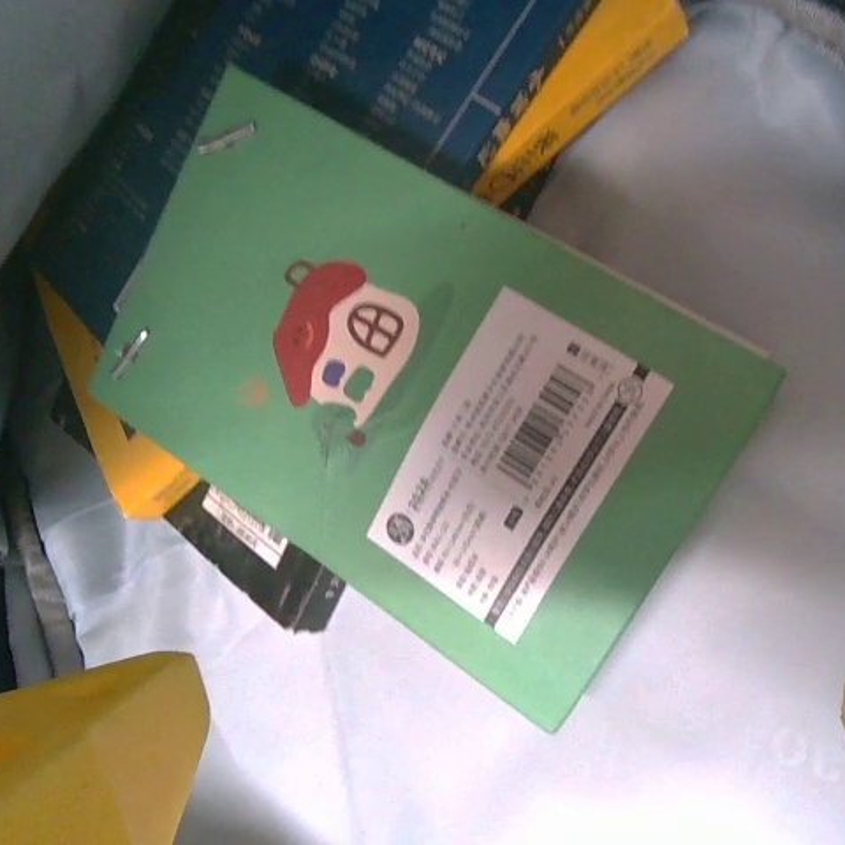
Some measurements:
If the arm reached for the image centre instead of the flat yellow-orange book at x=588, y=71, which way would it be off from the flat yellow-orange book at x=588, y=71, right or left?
Left

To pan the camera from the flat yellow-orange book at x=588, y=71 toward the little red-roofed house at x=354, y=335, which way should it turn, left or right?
Left

